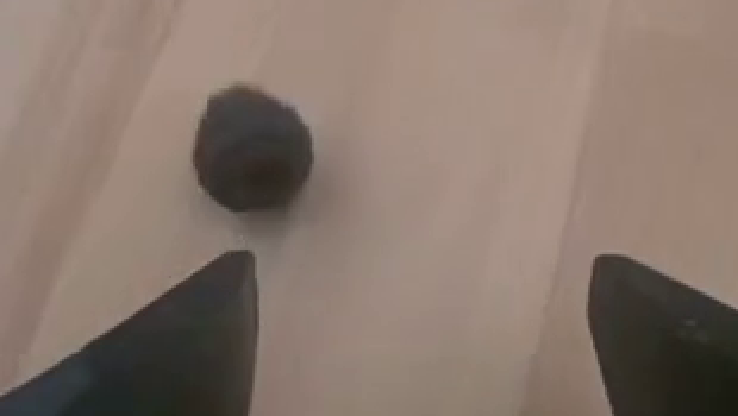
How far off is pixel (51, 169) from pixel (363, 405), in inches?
3.3 in.

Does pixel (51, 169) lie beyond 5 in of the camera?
Yes.

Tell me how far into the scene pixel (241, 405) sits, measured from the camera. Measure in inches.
3.7 in.

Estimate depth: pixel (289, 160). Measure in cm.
14.7 cm.

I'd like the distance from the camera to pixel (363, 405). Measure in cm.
14.6 cm.

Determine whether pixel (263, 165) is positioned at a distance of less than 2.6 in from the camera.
No.

